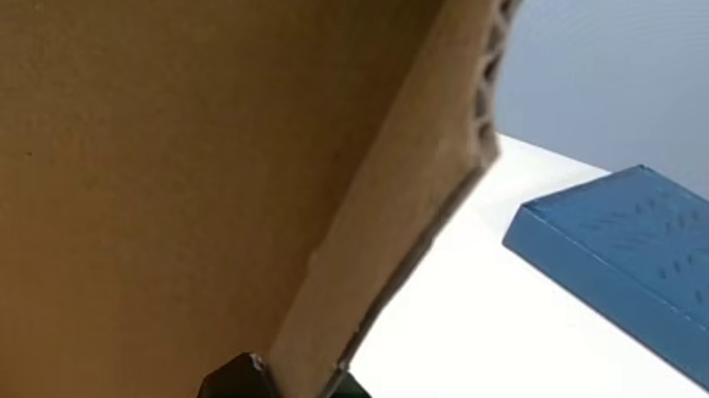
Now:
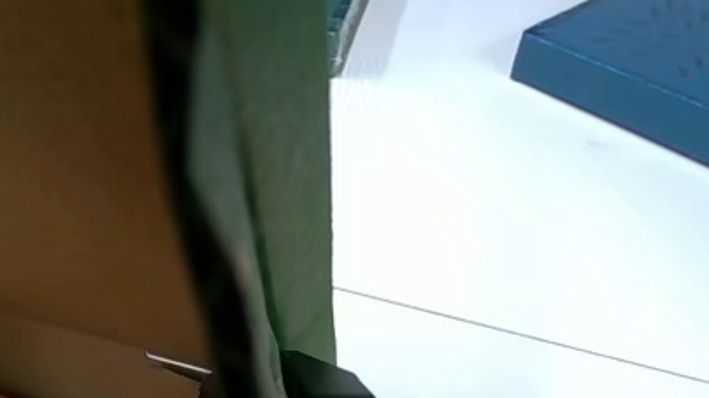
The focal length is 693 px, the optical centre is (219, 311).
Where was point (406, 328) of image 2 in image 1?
out of view
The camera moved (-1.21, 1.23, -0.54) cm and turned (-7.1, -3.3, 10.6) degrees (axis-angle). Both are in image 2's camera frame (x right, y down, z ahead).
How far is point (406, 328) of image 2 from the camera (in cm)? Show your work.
Match in image 1: out of view, so can't triangulate
Estimated depth: about 29.5 cm
